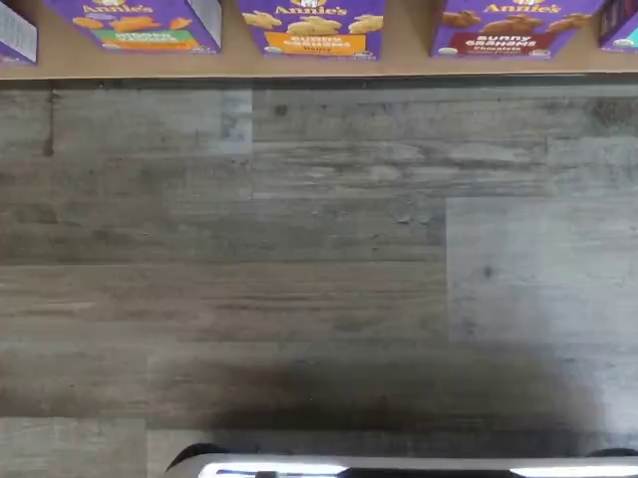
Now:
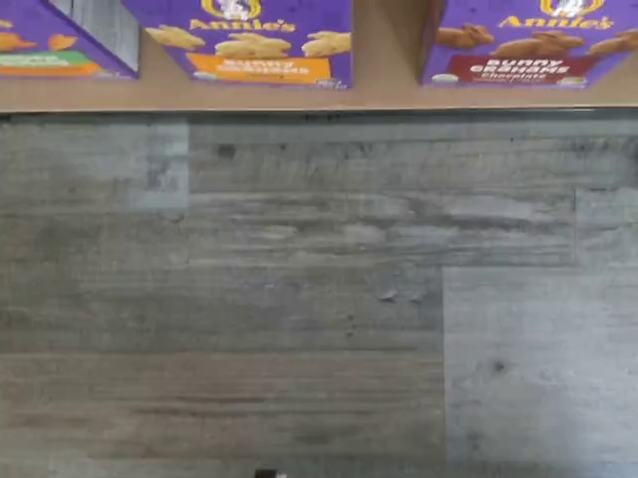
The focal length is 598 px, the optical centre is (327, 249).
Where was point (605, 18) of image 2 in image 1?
[554, 5]
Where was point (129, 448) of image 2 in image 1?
[208, 335]
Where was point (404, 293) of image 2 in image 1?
[416, 217]
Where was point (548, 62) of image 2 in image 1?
[521, 37]
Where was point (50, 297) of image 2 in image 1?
[148, 221]
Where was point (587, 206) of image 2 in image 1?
[556, 151]
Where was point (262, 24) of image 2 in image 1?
[325, 10]
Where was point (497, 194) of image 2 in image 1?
[488, 142]
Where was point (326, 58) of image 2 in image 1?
[364, 35]
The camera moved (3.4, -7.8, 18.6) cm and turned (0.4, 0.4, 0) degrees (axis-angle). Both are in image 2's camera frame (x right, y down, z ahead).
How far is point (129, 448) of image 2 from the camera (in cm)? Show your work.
Same point in image 1: (208, 335)
Lens distortion: small
Corrected for the turn = (208, 335) rotated by (-0.4, -0.4, 0) degrees = (204, 339)
Disparity in y = 339 − 448 = -109 px
Pixels from centre = 339 − 249 = 90 px
Depth = (focal length × move down − pixels from centre × move ahead) / disparity = (598 × (-7.8) − 90 × 18.6) / (-109) = (-4664.4 − 1674) / (-109) = -6338.4 / (-109) = 58.2 cm
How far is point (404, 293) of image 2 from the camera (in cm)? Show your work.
Same point in image 1: (416, 217)
Lens distortion: small
Corrected for the turn = (416, 217) rotated by (-0.4, -0.4, 0) degrees = (412, 221)
Disparity in y = 221 − 293 = -72 px
Pixels from centre = 221 − 249 = -28 px
Depth = (focal length × move down − pixels from centre × move ahead) / disparity = (598 × (-7.8) − (-28) × 18.6) / (-72) = (-4664.4 − (-520.8)) / (-72) = -4143.6 / (-72) = 57.6 cm
